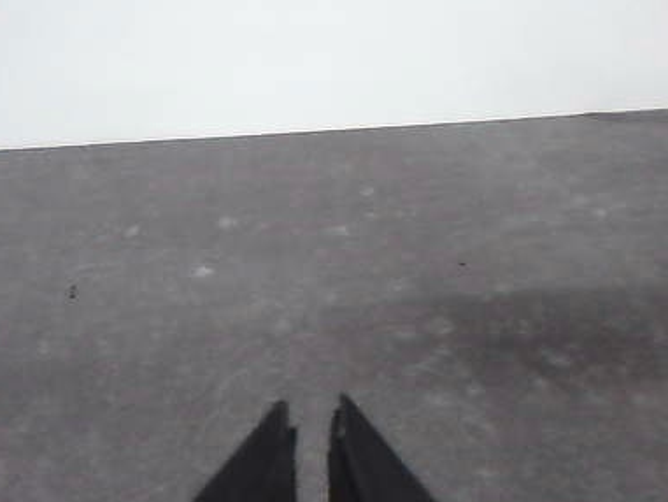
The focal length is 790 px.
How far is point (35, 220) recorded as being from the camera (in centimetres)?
56.4

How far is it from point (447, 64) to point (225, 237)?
1.035ft

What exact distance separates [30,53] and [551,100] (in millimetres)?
479

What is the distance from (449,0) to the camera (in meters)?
0.71

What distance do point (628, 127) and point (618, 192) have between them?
168mm

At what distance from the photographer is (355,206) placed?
584 mm

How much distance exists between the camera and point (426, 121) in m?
0.76

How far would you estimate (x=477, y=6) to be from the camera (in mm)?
719

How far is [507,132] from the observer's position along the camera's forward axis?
733 mm

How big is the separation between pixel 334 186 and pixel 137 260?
177 millimetres

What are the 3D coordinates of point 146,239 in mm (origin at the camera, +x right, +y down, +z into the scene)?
(-127, -8, 535)

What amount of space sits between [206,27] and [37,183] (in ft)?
0.65

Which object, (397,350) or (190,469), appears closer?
(190,469)

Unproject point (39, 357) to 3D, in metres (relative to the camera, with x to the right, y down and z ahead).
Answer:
(-0.151, 0.054, 0.407)

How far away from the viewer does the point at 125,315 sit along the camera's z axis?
1.458ft

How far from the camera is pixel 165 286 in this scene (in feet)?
1.56

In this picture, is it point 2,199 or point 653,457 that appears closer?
point 653,457

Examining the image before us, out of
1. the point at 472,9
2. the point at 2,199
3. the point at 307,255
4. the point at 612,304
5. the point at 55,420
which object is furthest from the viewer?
the point at 472,9

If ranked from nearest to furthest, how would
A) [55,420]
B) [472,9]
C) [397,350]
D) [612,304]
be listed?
[55,420] < [397,350] < [612,304] < [472,9]

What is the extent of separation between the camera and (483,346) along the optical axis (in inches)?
16.32

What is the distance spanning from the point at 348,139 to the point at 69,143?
0.25 m

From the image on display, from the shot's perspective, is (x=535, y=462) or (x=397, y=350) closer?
(x=535, y=462)

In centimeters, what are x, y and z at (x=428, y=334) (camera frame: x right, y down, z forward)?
(5.0, 4.4, 42.6)
